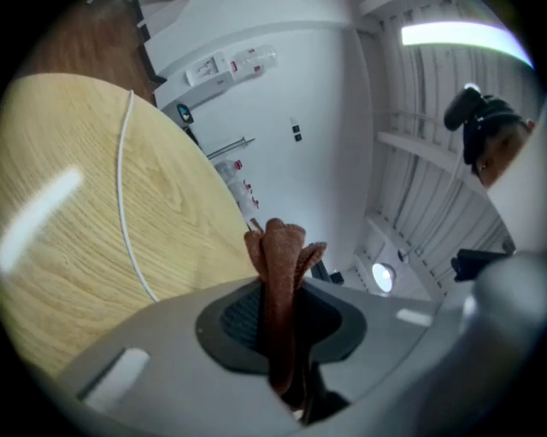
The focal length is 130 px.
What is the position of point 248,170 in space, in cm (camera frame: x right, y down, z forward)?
(-35.2, -54.7, 162.8)

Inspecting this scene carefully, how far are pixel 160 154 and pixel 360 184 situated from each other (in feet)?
8.315

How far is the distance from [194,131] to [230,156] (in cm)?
53.0

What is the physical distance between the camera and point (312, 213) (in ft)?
7.323

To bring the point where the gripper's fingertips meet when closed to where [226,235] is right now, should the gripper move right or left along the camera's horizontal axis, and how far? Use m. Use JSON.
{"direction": "left", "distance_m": 0.116}

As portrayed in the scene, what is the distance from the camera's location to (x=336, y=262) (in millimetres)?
3616

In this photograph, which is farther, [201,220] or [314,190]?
[314,190]

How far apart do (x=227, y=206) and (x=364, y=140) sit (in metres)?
2.156

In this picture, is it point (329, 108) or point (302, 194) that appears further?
point (302, 194)

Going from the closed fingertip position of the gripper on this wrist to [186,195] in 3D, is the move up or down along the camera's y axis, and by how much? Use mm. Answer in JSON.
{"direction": "up", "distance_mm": 79}

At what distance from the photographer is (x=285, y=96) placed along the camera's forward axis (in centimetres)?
115.5

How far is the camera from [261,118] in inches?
50.45

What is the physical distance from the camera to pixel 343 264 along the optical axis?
149.94 inches

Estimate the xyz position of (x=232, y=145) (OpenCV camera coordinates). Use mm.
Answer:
(-516, -796, 1404)

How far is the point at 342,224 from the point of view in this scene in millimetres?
2560

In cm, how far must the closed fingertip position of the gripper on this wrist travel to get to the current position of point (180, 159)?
24.1

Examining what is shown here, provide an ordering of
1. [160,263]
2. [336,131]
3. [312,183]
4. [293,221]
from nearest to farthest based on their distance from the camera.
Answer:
[160,263] < [336,131] < [312,183] < [293,221]

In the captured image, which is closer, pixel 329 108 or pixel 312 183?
pixel 329 108

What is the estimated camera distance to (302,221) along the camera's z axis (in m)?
2.296

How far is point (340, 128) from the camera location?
4.714ft

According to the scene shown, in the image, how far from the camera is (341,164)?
1759 millimetres

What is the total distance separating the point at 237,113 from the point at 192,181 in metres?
1.463

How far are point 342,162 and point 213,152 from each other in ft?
5.895

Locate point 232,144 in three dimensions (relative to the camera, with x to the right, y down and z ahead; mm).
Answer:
(-506, -806, 1404)

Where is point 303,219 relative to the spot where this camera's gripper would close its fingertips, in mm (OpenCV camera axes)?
(507, 90, 2168)

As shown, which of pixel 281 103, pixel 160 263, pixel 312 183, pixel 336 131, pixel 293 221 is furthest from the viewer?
pixel 293 221

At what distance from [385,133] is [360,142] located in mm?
398
